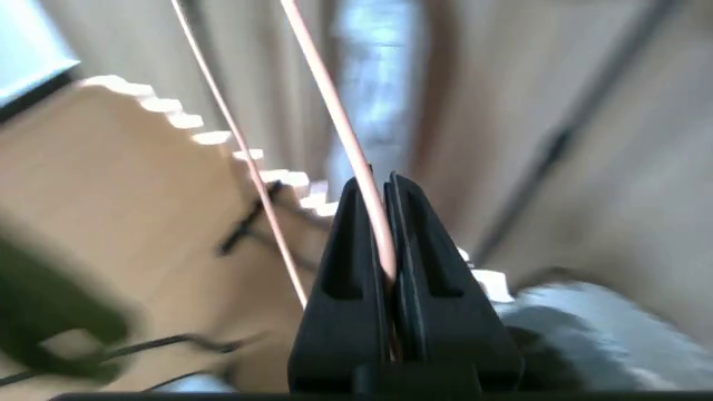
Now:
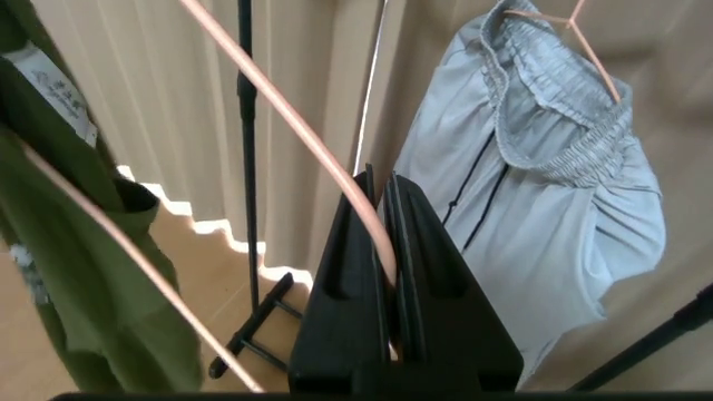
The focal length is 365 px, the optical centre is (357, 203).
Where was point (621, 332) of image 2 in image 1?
[544, 199]
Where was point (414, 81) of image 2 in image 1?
out of view
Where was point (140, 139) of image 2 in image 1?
[136, 61]
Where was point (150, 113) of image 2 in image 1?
[137, 33]
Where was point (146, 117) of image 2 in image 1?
[134, 38]
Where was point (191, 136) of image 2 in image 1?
[175, 52]
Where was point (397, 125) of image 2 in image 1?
[331, 20]
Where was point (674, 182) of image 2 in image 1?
[566, 50]
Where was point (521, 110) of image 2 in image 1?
out of view
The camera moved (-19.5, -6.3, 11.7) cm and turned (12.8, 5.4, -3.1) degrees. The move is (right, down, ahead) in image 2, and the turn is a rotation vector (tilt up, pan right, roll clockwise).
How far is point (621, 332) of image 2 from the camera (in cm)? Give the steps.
Same point in image 1: (544, 199)
Lens distortion: small
With the camera's turn undone = (544, 199) rotated by (-12.8, -5.4, 3.1) degrees = (504, 289)
Parallax in x = 504 - 621 = -117 px
Pixels from centre = 504 - 357 = 147 px
Depth = (focal length * move right - pixels from centre * move ahead) / parallax = (365 * (-19.5) - 147 * 11.7) / (-117) = (-7117.5 - 1719.9) / (-117) = -8837.4 / (-117) = 75.5 cm
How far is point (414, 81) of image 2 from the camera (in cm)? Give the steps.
Same point in image 1: out of view, so can't triangulate
Estimated depth: about 67.1 cm
